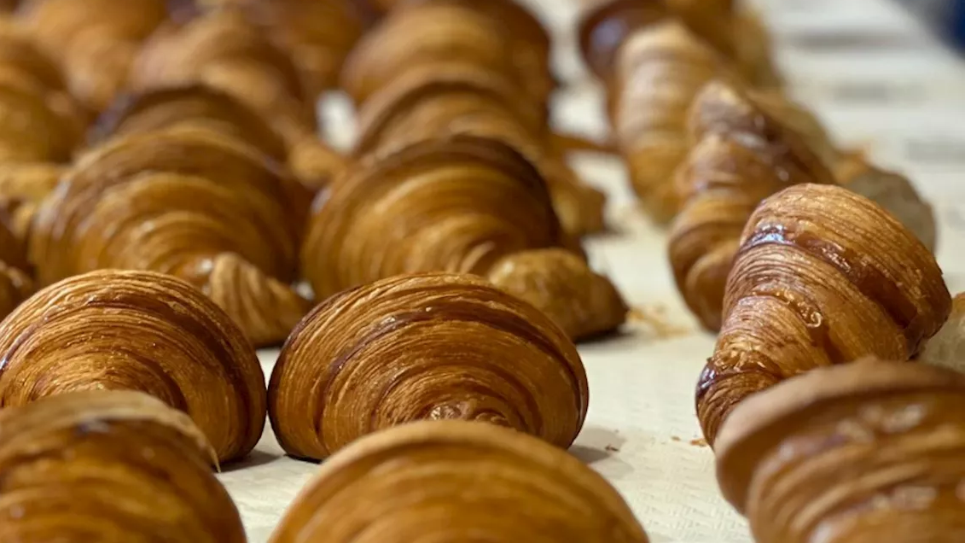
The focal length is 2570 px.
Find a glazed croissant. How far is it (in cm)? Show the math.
Position in the image: (455, 230)
Opposite edges: (324, 196), (617, 293)
Apparent size = √((617 - 324)² + (293 - 196)²) = 309 px
Actual size ≈ 12.0 cm
Distance = focal length · actual size / apparent size = 2570 · 12.0 / 309 = 99.8 cm
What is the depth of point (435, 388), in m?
0.870
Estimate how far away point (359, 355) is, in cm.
87.8
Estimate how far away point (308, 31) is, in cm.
140.1
